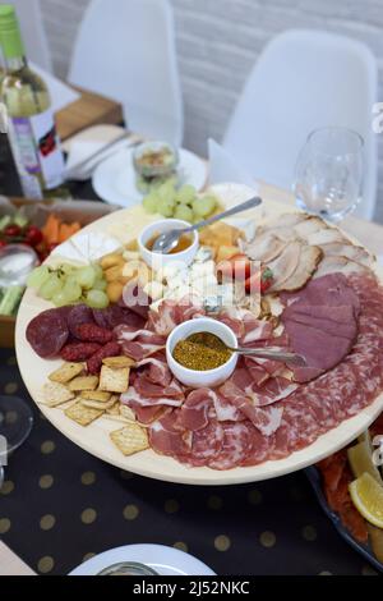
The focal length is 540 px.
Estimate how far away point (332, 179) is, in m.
1.202
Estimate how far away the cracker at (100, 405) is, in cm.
86.9
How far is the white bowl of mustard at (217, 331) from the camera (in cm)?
88.5
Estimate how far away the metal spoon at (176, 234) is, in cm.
114.9
